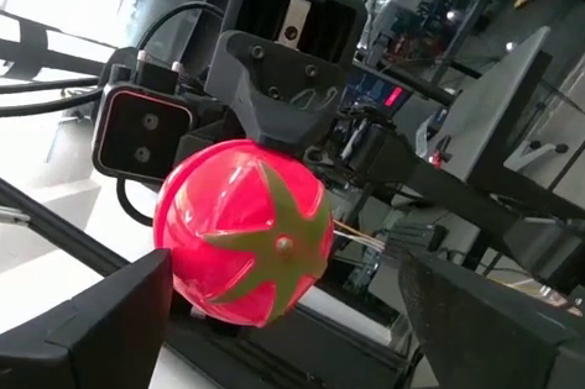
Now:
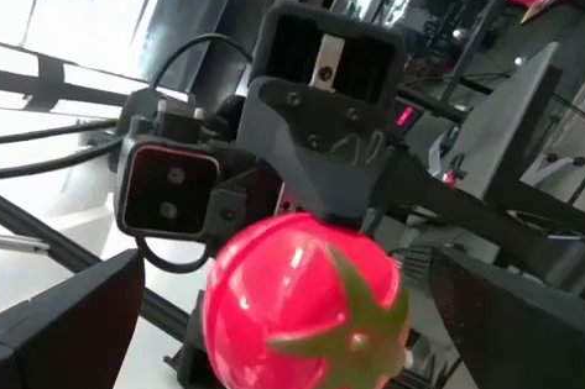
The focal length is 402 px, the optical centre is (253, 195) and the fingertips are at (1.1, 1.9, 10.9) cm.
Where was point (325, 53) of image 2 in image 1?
[292, 14]
